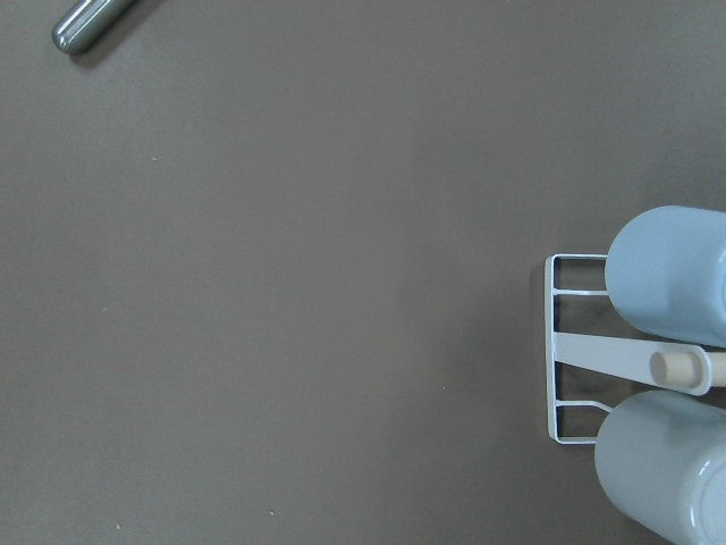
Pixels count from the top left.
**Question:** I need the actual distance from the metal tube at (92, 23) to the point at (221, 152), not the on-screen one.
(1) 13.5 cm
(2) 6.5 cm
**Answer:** (1)

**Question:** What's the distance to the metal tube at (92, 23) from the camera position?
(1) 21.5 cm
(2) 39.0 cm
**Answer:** (2)

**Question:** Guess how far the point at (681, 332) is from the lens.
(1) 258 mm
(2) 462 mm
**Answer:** (1)

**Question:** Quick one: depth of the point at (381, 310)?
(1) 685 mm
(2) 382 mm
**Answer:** (2)

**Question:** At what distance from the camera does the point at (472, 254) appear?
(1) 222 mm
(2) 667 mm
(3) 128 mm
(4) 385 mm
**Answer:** (4)

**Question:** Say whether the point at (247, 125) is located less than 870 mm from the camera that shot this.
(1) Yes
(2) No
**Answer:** (1)

